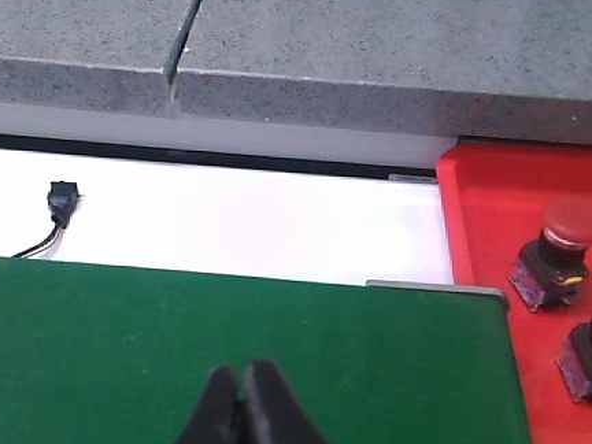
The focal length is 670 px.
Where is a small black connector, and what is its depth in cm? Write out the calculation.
Location: (63, 198)
Opposite edges: (63, 181), (63, 228)
Size in pixels = 228 - 181 = 47 px
Physical size: about 3.8 cm
Depth = focal length * physical size / size in pixels = 670 * 3.8 / 47 = 54.2 cm
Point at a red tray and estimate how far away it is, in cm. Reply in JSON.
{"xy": [495, 187], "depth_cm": 53.1}
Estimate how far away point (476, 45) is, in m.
0.513
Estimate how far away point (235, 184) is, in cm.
54.7
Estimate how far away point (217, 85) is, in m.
0.494
